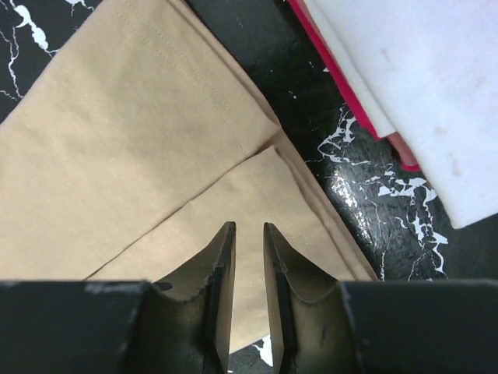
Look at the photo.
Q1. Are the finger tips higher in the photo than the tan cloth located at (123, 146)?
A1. No.

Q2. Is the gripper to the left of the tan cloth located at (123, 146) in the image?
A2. no

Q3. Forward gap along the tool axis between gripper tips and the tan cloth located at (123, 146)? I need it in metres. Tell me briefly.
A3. 0.064 metres in the pointing direction.

